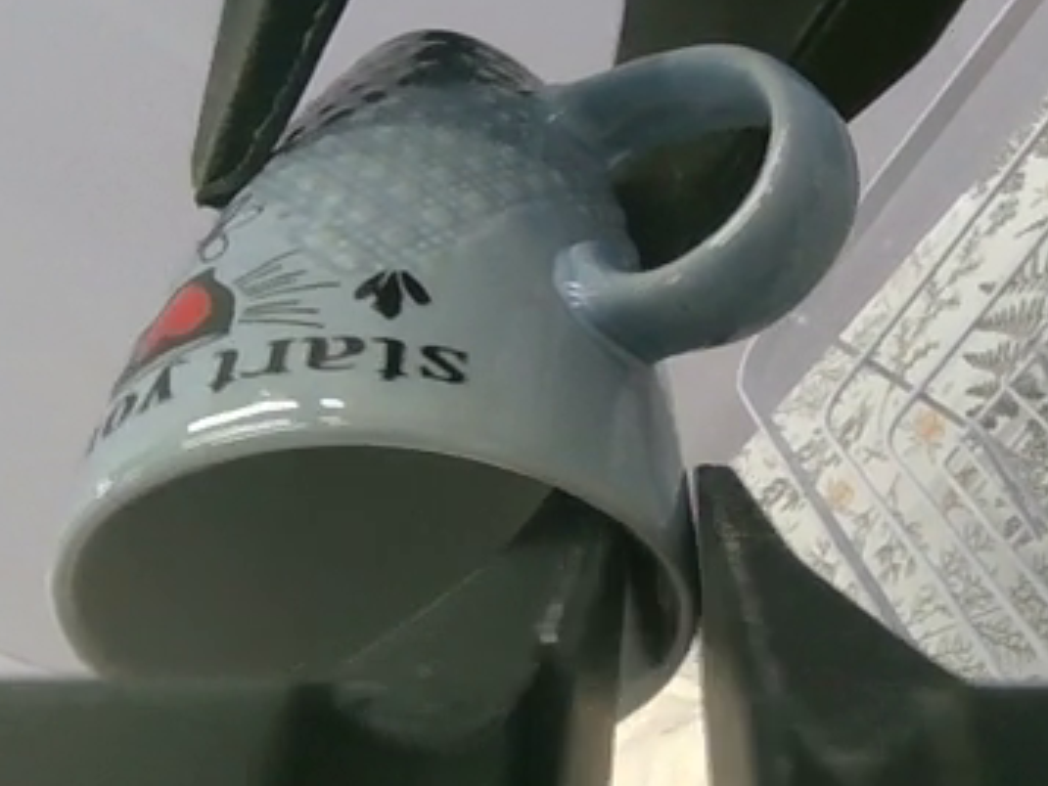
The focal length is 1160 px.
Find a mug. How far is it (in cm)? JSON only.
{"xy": [409, 347], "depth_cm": 11.0}
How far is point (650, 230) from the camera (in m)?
0.170
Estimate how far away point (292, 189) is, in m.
0.132
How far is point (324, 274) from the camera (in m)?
0.117
